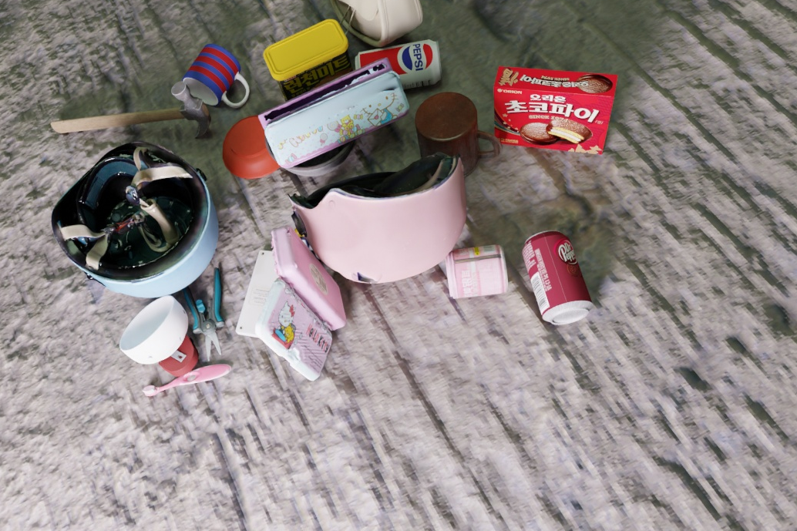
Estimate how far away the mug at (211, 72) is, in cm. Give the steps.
Opposite edges: (192, 61), (248, 98)
Physical span ≈ 11.6 cm
Apparent span = √((248 - 192)² + (98 - 61)²) = 67 px
Focal length ≈ 710 px
Distance = focal length · physical span / apparent span = 710 · 11.6 / 67 = 122.9 cm
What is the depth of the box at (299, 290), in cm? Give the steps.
Opposite edges: (279, 229), (314, 380)
Physical span ≈ 20.2 cm
Apparent span = √((314 - 279)² + (380 - 229)²) = 155 px
Distance = focal length · physical span / apparent span = 710 · 20.2 / 155 = 92.5 cm
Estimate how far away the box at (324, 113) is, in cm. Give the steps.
Opposite edges: (266, 145), (401, 83)
Physical span ≈ 22.4 cm
Apparent span = √((401 - 266)² + (145 - 83)²) = 149 px
Distance = focal length · physical span / apparent span = 710 · 22.4 / 149 = 106.7 cm
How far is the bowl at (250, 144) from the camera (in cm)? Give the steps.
Opposite edges: (236, 122), (260, 178)
Physical span ≈ 10.0 cm
Apparent span = √((260 - 236)² + (178 - 122)²) = 61 px
Distance = focal length · physical span / apparent span = 710 · 10.0 / 61 = 116.4 cm
